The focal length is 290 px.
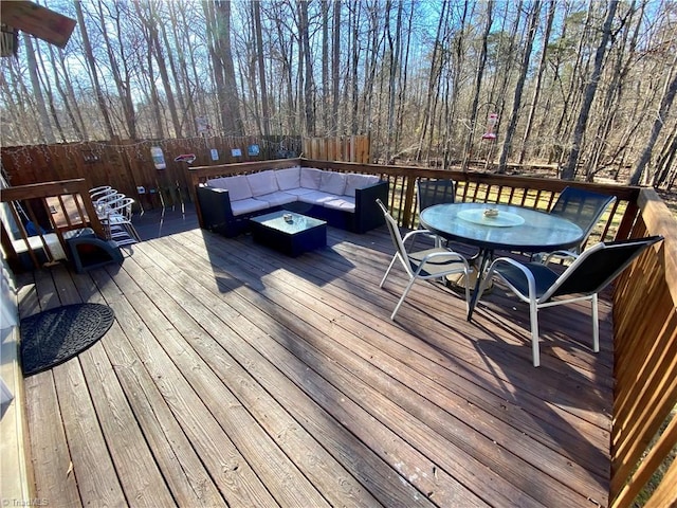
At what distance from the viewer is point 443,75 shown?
1065 centimetres

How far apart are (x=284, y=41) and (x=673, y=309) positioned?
39.9 feet

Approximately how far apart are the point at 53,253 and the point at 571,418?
190 inches

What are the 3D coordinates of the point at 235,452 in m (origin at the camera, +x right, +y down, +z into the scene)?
(-0.49, 0.95, 1.38)

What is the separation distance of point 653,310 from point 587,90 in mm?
8938

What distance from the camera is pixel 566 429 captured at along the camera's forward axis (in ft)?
4.85

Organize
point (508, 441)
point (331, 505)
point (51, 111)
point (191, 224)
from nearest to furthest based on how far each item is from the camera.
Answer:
point (331, 505), point (508, 441), point (191, 224), point (51, 111)

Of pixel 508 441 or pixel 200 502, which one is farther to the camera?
pixel 508 441

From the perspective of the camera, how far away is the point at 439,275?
2156 millimetres

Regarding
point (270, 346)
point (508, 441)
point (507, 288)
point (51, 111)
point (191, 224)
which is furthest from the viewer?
point (51, 111)

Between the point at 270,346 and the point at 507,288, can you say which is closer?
the point at 270,346

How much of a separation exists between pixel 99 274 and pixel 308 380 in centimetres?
272

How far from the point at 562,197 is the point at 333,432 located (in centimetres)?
300

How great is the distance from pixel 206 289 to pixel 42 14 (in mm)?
2424

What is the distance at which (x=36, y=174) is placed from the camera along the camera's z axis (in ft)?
18.4

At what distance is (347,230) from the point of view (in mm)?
4234

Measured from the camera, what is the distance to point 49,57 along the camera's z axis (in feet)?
35.4

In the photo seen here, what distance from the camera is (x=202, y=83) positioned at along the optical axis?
41.1 ft

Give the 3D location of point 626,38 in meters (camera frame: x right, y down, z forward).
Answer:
(7.97, -5.95, 8.01)

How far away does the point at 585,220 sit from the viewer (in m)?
2.62

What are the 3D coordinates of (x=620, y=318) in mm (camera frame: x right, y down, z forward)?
(2096, 476, 2152)

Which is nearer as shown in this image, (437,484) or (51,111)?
(437,484)

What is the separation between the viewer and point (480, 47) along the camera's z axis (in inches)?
372
